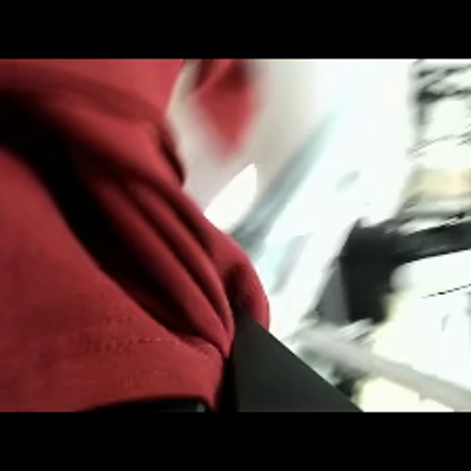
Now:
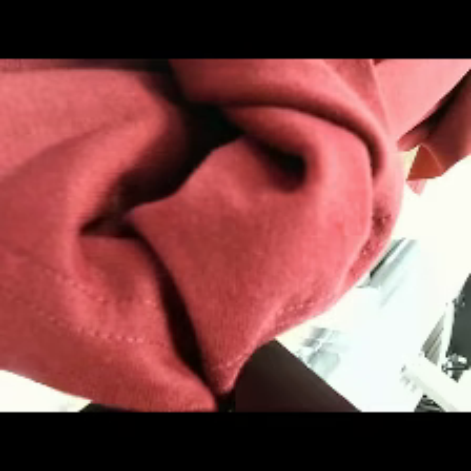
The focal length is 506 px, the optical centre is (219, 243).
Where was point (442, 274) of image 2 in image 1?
[314, 240]
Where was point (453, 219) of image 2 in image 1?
[307, 187]
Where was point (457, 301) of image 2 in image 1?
[337, 264]
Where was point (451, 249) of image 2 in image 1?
[315, 216]
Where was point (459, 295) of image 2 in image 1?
[337, 258]
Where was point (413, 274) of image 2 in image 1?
[277, 238]
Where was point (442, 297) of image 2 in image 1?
[320, 262]
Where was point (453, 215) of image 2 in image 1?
[305, 183]
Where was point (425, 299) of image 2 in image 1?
[303, 265]
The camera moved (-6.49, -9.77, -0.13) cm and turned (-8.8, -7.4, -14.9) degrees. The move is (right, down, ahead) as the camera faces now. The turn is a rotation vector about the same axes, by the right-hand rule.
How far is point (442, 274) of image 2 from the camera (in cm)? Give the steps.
Match in image 1: (314, 240)
Lens distortion: small
Corrected for the turn = (314, 240) rotated by (8.8, 7.4, 14.9) degrees = (392, 195)
Shift in y = 195 - 274 = -79 px
Pixels from centre = 195 - 243 = -48 px
Depth = (focal length * move down - pixels from centre * move ahead) / shift = (506 * (-9.77) - (-48) * (-0.13)) / (-79) = (-4943.62 - 6.24) / (-79) = -4949.86 / (-79) = 62.7 cm
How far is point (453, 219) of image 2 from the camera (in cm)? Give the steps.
Match in image 1: (307, 187)
Lens distortion: small
Corrected for the turn = (307, 187) rotated by (8.8, 7.4, 14.9) degrees = (402, 139)
Shift in y = 139 - 219 = -80 px
Pixels from centre = 139 - 243 = -104 px
Depth = (focal length * move down - pixels from centre * move ahead) / shift = (506 * (-9.77) - (-104) * (-0.13)) / (-80) = (-4943.62 - 13.52) / (-80) = -4957.14 / (-80) = 62.0 cm
